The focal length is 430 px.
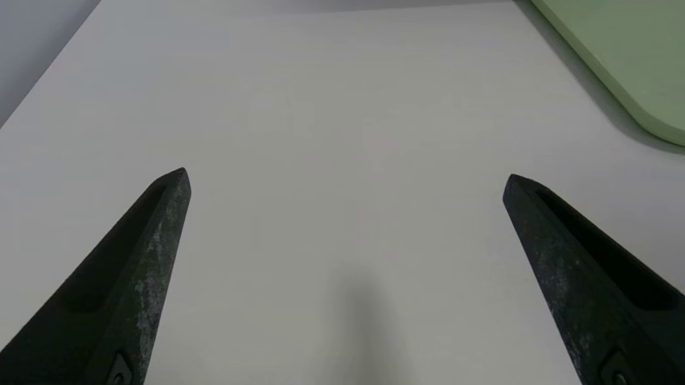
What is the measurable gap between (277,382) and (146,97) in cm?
23.6

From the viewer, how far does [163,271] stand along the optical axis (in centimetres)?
9.8

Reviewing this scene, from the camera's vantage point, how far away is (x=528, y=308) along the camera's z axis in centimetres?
19.0

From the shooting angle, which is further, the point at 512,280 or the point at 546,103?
the point at 546,103

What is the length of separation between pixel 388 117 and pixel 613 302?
8.48 inches

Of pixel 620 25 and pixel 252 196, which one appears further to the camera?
pixel 620 25

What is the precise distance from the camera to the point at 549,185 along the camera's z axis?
0.241 meters

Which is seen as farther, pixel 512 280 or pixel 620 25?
pixel 620 25

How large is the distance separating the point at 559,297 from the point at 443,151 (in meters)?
0.168

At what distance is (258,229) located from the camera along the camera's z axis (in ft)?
0.724

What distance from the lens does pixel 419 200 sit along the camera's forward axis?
0.769ft

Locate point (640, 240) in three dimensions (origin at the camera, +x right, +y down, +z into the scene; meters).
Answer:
(0.145, 0.023, 0.216)

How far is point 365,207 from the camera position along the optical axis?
0.231m

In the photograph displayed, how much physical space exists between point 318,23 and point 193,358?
12.12 inches

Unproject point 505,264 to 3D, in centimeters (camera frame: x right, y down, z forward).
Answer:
(7.7, 3.4, 20.6)

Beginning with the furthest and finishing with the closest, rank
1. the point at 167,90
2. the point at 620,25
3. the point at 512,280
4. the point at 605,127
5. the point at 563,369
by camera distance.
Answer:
the point at 620,25
the point at 167,90
the point at 605,127
the point at 512,280
the point at 563,369

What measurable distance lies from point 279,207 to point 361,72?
144 millimetres

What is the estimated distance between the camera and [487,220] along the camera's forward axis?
0.225 metres

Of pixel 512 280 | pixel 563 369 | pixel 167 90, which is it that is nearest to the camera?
pixel 563 369

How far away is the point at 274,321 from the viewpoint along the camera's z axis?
0.185 metres

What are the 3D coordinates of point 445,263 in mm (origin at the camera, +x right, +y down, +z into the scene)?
(49, 34, 206)

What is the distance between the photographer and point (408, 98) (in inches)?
11.79

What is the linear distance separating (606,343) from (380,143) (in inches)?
7.65
